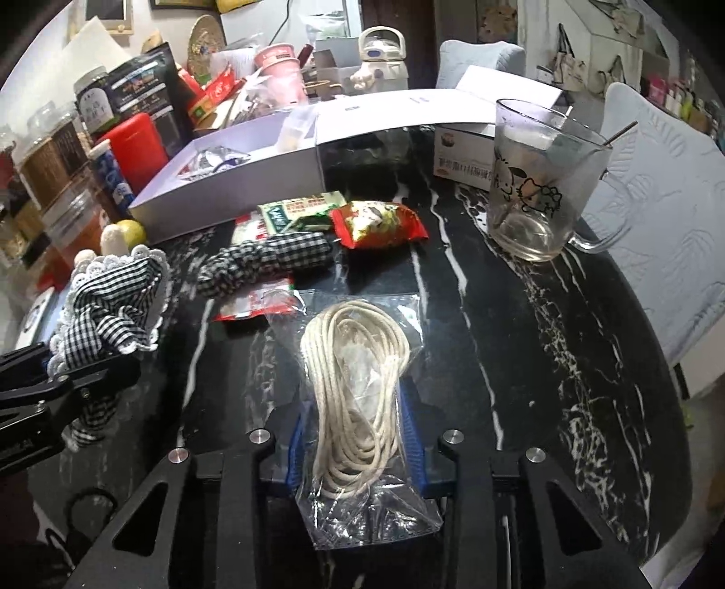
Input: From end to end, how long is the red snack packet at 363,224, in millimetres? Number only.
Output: 63
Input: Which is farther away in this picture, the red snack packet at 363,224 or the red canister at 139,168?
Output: red canister
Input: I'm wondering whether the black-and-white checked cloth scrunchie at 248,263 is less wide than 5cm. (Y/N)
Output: Y
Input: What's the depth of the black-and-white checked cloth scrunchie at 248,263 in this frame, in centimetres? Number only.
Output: 17.2
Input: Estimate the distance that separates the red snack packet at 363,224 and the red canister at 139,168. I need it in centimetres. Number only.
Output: 34.7
